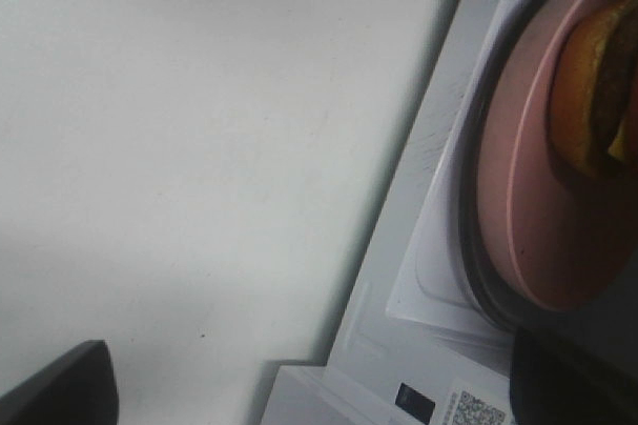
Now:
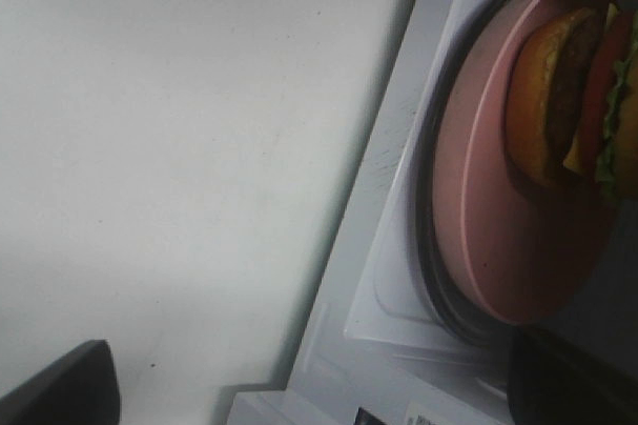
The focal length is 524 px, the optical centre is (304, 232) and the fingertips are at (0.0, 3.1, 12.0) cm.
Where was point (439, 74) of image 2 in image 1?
[487, 58]
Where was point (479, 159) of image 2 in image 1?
[527, 143]
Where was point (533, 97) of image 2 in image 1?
[580, 84]
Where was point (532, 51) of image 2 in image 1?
[580, 38]
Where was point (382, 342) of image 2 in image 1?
[423, 323]
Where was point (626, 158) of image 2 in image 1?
out of view
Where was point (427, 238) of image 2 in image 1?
[469, 221]
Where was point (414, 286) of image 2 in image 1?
[453, 271]
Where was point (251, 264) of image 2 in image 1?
[297, 243]
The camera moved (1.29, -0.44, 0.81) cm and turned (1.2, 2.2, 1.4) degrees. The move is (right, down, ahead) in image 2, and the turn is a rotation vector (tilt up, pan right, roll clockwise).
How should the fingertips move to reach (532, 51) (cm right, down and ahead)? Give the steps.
In image 1: (580, 38)
Lens distortion: small
With the camera's turn undone = (580, 38) rotated by (-1.2, -2.2, -1.4) degrees = (548, 48)
Shift in x = 548 - 532 = 16 px
Pixels from centre = 548 - 304 = 244 px
Depth = (focal length × move right - pixels from centre × move ahead) / shift = (524 × 1.29 - 244 × 0.81) / 16 = (675.96 - 197.64) / 16 = 478.32 / 16 = 29.9 cm
Right of the camera ≈ 12.8 cm
Down from the camera ≈ -10.2 cm
Offset = (right, down, depth) - fingertips = (12.8, -10.2, 29.9) - (0.0, 3.1, 12.0) = (12.8, -13.3, 17.9) cm
Between the fingers? no
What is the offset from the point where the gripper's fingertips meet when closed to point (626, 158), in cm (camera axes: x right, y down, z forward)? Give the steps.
In image 1: out of view, so can't triangulate
Depth ≈ 27.6 cm
Right of the camera ≈ 16.8 cm
Down from the camera ≈ -3.9 cm
Offset = (right, down, depth) - fingertips = (16.8, -3.9, 27.6) - (0.0, 3.1, 12.0) = (16.8, -7.0, 15.6) cm
Between the fingers? no
